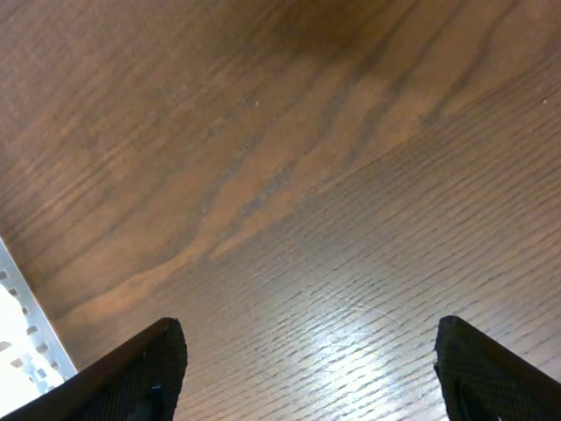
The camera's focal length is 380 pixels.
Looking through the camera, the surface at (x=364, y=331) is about 21.7 centimetres away.
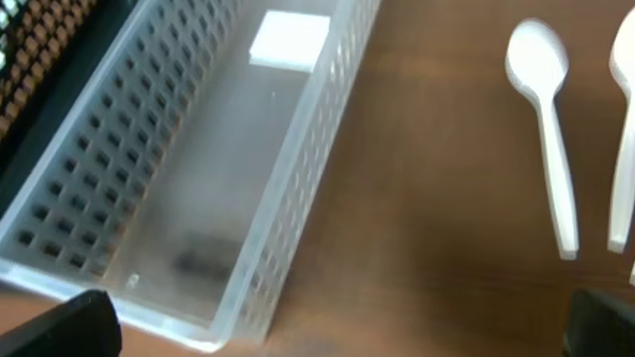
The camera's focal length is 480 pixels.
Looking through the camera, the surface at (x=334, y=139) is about 31.4 centimetres away.
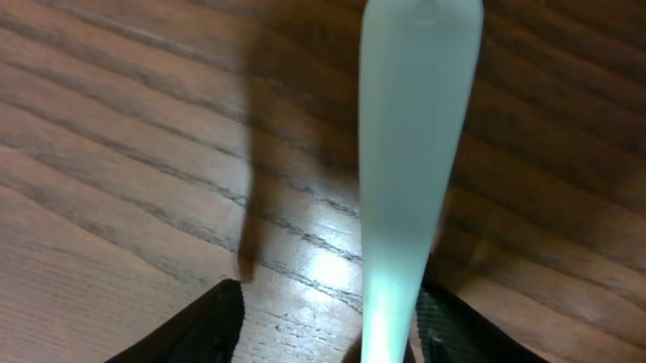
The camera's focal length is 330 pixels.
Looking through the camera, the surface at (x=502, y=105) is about 7.2 centimetres away.
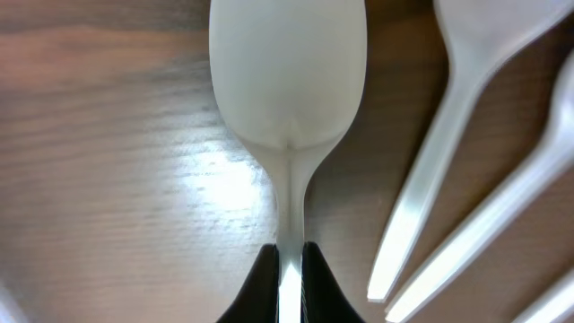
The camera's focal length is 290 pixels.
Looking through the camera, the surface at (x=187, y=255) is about 12.4 centimetres away.
